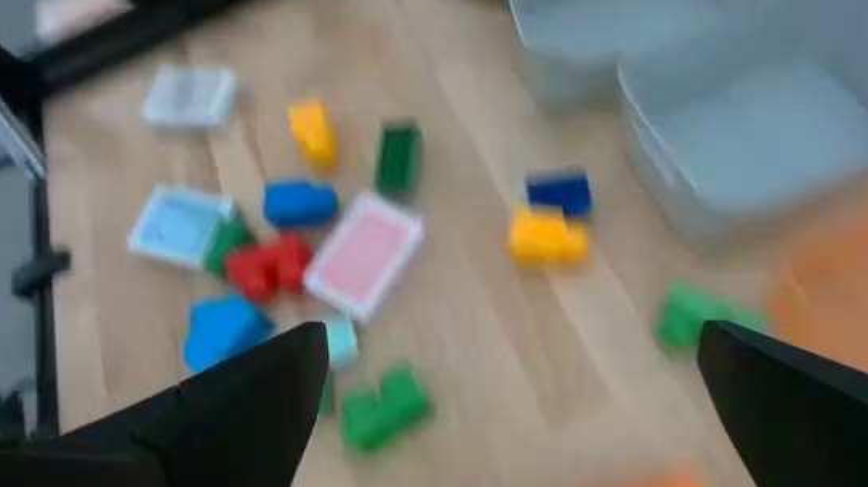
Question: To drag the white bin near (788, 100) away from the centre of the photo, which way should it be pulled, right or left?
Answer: right

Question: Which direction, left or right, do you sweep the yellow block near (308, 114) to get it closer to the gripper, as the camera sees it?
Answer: right

